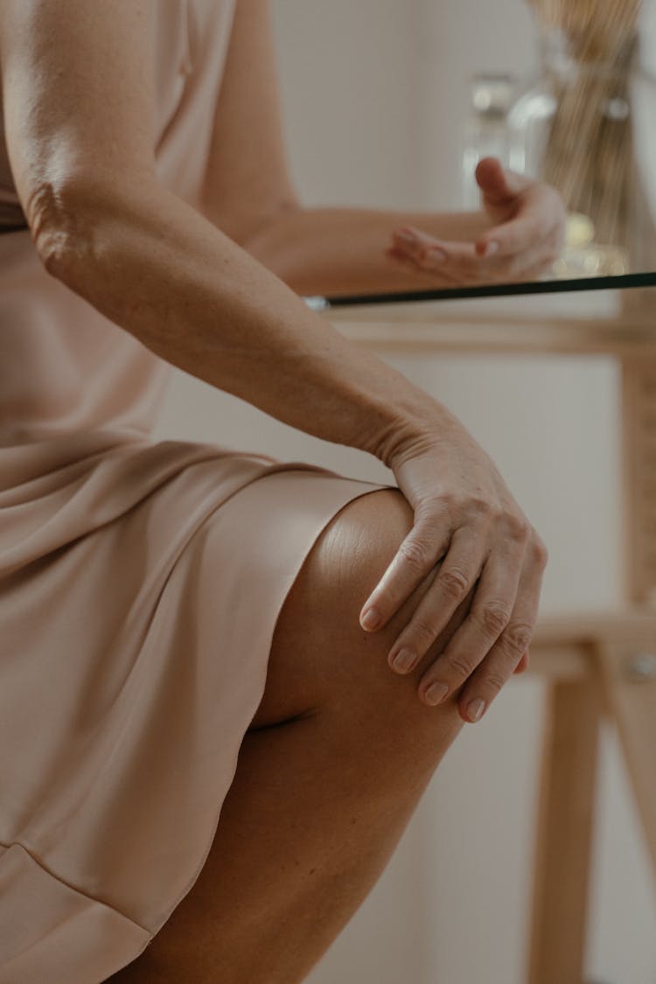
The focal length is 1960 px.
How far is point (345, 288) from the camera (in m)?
1.184
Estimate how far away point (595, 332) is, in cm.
144.7
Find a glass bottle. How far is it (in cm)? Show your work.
Position in the image: (580, 149)
Edge pixels: (562, 31), (600, 275)
Apparent span = sqrt((600 - 562)**2 + (275 - 31)**2) = 247 px
Actual span ~ 18.7 cm
Depth = focal length * actual span / apparent span = 1960 * 18.7 / 247 = 148.4 cm
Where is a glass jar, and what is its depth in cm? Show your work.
Position in the image: (486, 129)
Edge pixels: (469, 207), (497, 73)
Apparent span = sqrt((497 - 469)**2 + (207 - 73)**2) = 137 px
Actual span ~ 10.7 cm
Depth = focal length * actual span / apparent span = 1960 * 10.7 / 137 = 153.1 cm
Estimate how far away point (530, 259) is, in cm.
108.4
